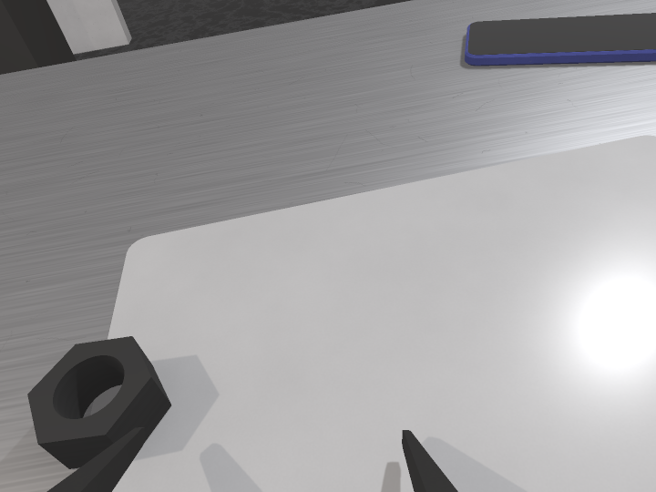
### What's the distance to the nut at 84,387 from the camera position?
That's 180 millimetres.

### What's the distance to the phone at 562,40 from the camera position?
That's 344 millimetres.

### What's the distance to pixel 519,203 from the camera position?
That's 236 millimetres.

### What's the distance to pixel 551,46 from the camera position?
That's 339 millimetres.

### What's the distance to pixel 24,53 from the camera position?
That's 1932 millimetres.

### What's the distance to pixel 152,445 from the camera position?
That's 169 millimetres.

